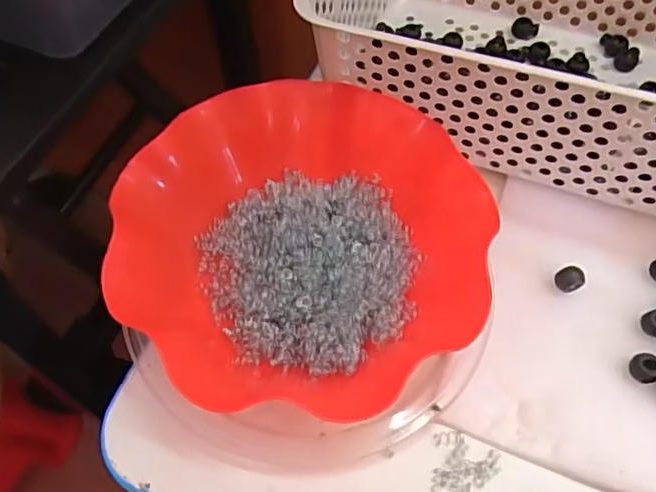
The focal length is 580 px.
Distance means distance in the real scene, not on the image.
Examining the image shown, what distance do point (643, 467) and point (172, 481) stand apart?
0.265 metres

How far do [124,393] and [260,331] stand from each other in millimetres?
92

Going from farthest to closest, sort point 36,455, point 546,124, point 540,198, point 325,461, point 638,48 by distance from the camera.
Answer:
point 36,455, point 638,48, point 540,198, point 546,124, point 325,461

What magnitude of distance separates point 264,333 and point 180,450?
84mm

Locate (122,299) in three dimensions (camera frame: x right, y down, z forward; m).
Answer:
(-0.114, 0.030, 0.317)

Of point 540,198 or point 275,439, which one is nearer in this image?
point 275,439

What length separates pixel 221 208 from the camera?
0.409 m

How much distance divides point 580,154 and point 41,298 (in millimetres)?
526

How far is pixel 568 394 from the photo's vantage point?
1.165 ft

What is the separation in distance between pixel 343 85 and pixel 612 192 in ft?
0.644

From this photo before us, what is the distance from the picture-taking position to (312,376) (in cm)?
33.4

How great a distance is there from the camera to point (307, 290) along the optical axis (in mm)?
359

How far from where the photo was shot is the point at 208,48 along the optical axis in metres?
0.582

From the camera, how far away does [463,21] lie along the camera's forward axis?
52.4cm

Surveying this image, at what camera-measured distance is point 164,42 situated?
0.547 metres

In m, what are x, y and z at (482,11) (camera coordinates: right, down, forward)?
(0.137, -0.209, 0.523)

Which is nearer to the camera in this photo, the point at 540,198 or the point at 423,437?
the point at 423,437

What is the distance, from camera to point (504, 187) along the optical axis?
0.434 metres

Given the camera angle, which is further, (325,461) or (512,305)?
(512,305)

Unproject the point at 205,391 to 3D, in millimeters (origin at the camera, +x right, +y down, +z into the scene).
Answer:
(-62, 73, 289)

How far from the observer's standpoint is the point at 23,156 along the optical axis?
33.0 centimetres

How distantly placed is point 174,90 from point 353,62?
0.253 meters

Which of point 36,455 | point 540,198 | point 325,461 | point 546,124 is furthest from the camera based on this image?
point 36,455
